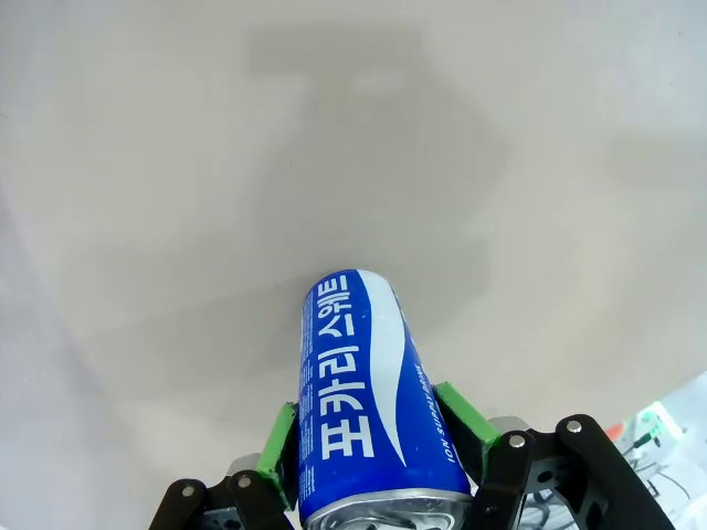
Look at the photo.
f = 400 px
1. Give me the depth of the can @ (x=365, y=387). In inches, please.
Approx. 4.6 inches
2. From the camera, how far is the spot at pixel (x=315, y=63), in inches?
Approx. 5.9 inches
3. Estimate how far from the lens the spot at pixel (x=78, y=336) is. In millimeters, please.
Approx. 186 millimeters
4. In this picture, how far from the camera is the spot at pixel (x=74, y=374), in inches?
Approx. 7.7 inches
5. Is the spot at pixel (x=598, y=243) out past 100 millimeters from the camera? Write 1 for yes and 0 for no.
1
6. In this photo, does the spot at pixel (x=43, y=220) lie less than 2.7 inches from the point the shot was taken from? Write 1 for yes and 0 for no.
0
